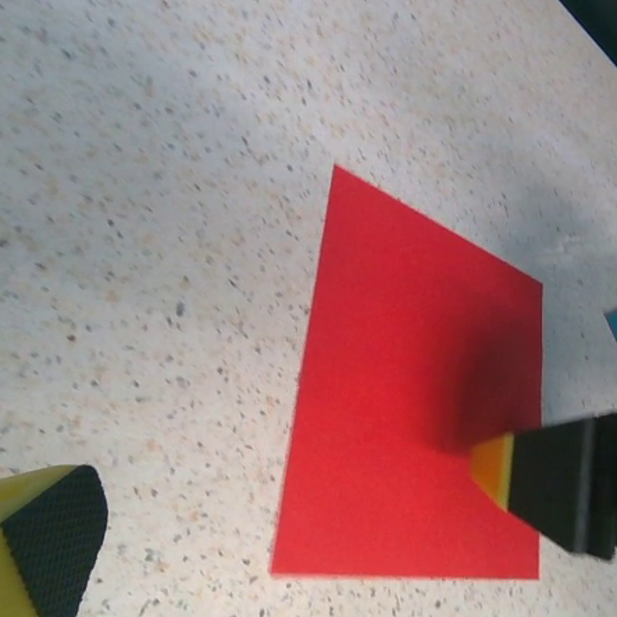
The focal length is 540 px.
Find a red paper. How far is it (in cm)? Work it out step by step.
Location: (423, 356)
Endpoints: (404, 576), (416, 213)
Size in pixels = √((416 − 404)² + (576 − 213)²) = 363 px
Actual size ≈ 19.4 cm
Depth = focal length × actual size ÷ size in pixels = 540 × 19.4 ÷ 363 = 28.9 cm
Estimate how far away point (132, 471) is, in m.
0.191
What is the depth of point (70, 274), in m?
0.190
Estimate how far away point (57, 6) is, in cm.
20.5
